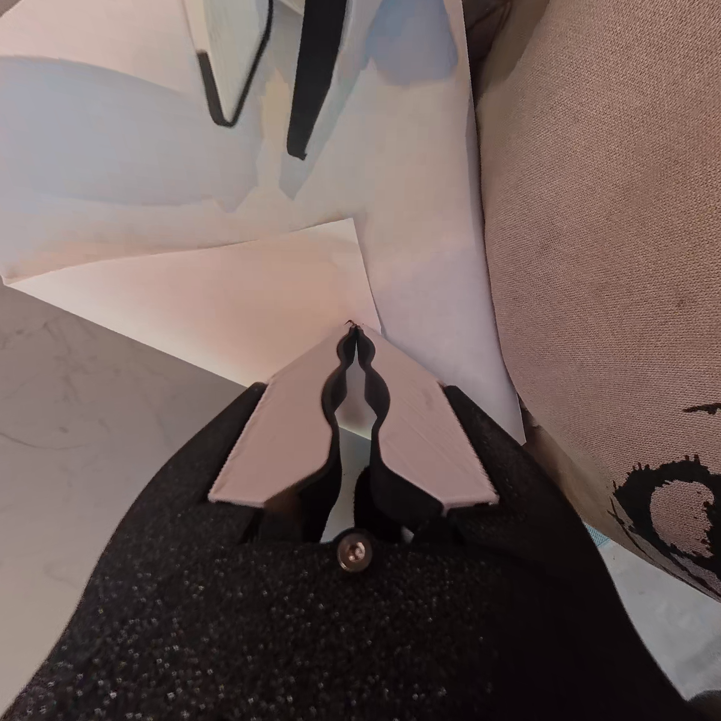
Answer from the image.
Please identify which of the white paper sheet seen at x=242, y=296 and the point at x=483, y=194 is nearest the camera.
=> The white paper sheet seen at x=242, y=296.
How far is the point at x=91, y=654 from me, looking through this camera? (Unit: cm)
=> I'd say 4.3 cm.
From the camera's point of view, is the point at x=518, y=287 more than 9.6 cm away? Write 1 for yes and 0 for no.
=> 1
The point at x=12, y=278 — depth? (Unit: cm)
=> About 11.2 cm from the camera.
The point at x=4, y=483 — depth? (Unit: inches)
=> 4.6 in or so.
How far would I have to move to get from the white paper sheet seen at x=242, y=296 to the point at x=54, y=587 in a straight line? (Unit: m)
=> approx 0.146 m
